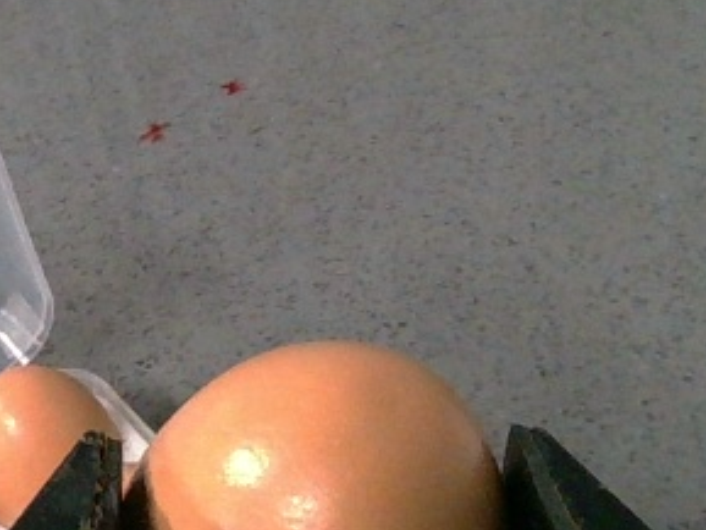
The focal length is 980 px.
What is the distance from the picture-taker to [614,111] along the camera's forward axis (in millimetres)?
416

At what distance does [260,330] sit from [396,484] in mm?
262

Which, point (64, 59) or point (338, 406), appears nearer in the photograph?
point (338, 406)

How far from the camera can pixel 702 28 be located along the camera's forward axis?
45.5 centimetres

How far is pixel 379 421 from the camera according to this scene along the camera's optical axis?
0.308 feet

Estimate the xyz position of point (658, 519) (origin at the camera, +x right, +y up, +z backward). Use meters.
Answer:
(0.081, -0.069, -0.278)

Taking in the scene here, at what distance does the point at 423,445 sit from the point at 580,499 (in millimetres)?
15

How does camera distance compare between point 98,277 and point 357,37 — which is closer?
point 98,277

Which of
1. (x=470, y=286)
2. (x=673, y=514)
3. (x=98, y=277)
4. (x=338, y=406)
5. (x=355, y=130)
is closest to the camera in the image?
(x=338, y=406)

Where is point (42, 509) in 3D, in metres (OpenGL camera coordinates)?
(-0.026, -0.021, -0.080)

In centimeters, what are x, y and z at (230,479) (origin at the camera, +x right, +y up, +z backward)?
(-1.1, -2.0, -9.0)

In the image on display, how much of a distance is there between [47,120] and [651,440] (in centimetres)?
31.8

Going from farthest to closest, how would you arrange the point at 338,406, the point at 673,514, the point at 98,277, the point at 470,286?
the point at 98,277, the point at 470,286, the point at 673,514, the point at 338,406

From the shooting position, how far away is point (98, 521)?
8.2 centimetres

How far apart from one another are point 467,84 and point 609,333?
16.0 cm

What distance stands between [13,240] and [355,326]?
5.09 inches

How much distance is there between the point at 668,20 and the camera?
0.46 metres

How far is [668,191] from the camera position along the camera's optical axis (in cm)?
37.6

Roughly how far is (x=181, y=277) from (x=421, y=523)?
0.29m

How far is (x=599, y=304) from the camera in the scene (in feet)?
1.11

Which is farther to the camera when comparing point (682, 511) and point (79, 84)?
point (79, 84)

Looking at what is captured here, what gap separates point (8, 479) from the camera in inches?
9.84

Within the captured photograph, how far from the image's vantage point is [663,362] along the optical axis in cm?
31.7
